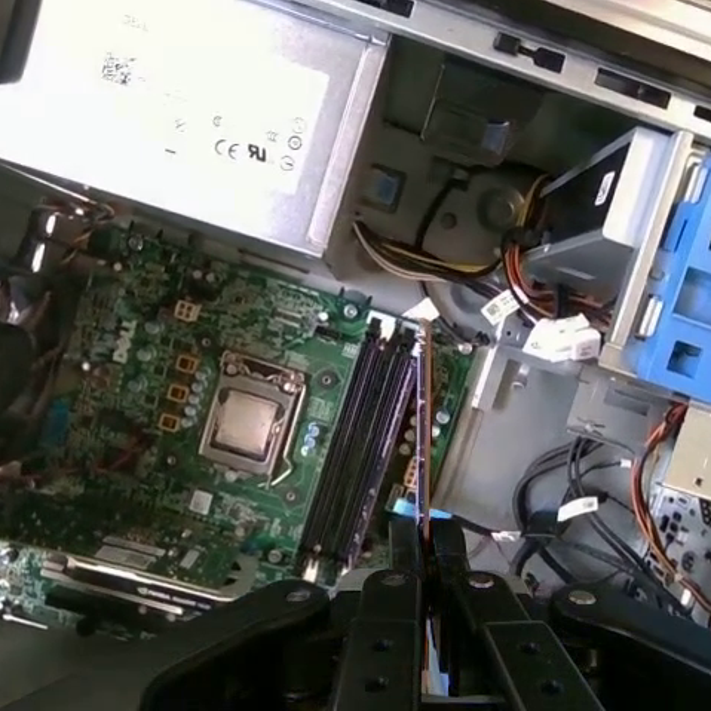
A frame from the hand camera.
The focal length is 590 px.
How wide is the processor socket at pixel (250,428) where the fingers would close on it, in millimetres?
I'd say 50 millimetres.
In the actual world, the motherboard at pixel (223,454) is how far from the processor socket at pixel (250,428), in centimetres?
Somewhere around 2.3 centimetres.
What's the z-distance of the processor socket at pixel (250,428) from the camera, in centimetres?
I'd estimate 34.9 centimetres.
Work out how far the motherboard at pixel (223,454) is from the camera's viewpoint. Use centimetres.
I'd say 34.9 centimetres.
